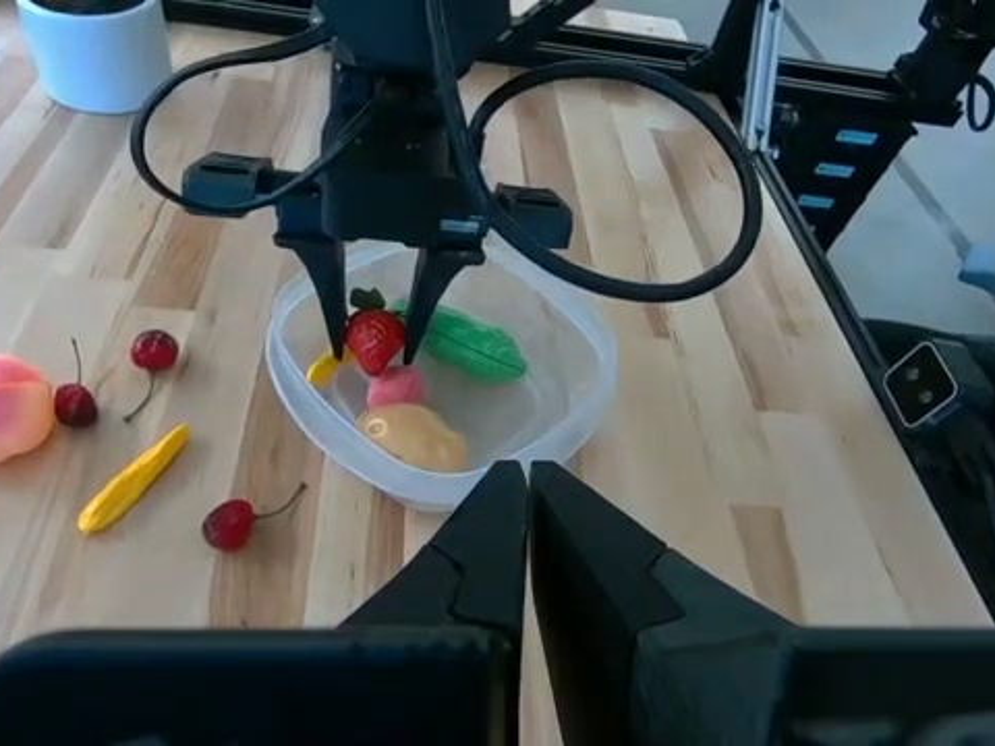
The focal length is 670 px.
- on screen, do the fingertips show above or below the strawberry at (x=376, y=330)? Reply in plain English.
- In the picture, the fingertips are below the strawberry at (x=376, y=330).
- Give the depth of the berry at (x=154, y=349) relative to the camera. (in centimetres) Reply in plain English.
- It's roughly 37 cm from the lens.
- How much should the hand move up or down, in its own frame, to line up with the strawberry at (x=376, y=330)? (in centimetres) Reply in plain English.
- The TCP, moving up or down in the gripper frame to center on the strawberry at (x=376, y=330), needs to go 4 cm down.
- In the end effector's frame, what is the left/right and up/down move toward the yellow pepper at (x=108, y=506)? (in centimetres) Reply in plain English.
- Correction is 19 cm left and 11 cm down.
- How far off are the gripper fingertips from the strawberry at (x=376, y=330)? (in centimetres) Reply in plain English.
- The fingertips are 26 cm from the strawberry at (x=376, y=330).
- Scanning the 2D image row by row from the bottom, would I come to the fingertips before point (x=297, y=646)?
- No.
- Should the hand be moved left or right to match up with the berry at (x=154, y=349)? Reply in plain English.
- Left!
